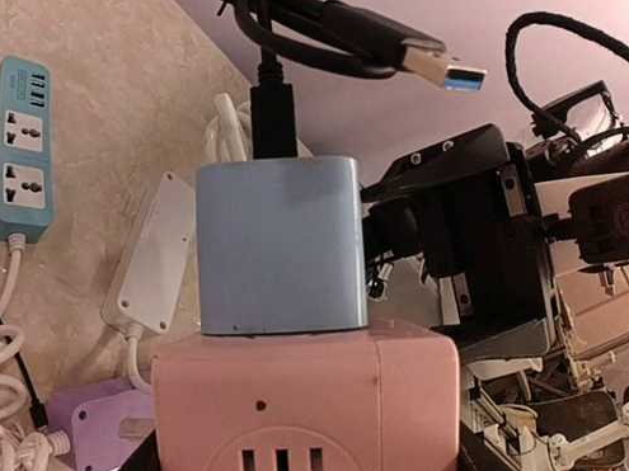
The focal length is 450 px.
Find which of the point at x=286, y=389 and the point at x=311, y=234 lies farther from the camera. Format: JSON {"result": "point at x=311, y=234"}
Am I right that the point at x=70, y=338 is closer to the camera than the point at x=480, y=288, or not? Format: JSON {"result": false}
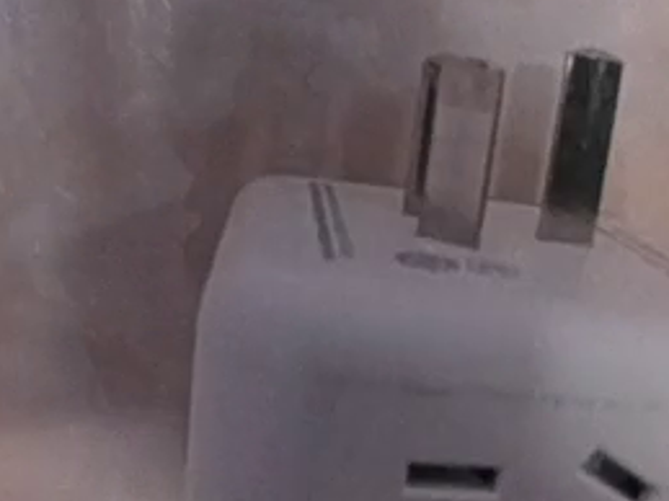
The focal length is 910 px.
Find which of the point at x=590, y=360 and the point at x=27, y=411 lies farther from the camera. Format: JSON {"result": "point at x=27, y=411"}
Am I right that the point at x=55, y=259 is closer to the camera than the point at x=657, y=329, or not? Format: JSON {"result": false}
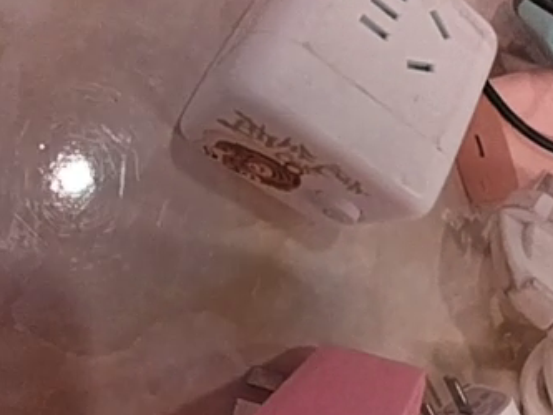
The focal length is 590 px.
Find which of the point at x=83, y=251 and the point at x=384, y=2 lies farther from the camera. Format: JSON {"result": "point at x=83, y=251"}
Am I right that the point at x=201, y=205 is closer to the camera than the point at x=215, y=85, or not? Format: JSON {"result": false}
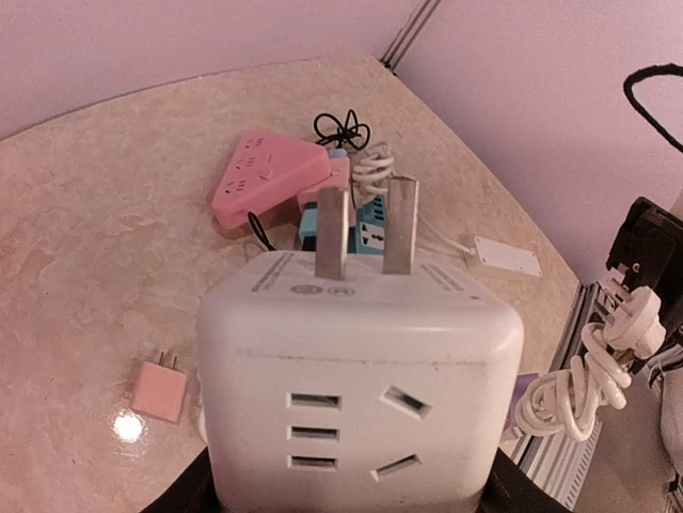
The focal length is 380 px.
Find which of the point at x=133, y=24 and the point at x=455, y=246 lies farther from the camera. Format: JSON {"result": "point at x=455, y=246"}
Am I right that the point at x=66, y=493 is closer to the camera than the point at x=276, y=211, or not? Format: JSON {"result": true}
